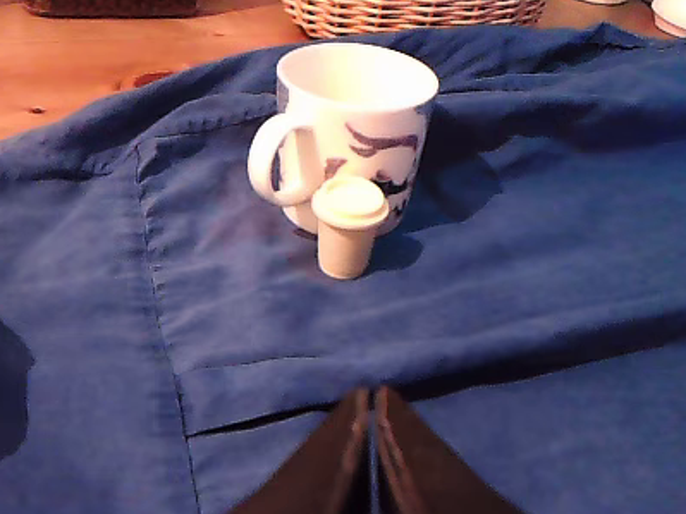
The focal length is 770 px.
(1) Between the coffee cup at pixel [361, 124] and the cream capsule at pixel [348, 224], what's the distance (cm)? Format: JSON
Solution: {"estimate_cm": 5}
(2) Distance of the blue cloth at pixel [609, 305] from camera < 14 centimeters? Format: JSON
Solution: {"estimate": false}
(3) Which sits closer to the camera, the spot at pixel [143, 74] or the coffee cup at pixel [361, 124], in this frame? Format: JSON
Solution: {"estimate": "coffee cup at pixel [361, 124]"}
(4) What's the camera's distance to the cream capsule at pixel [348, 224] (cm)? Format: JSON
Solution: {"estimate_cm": 35}
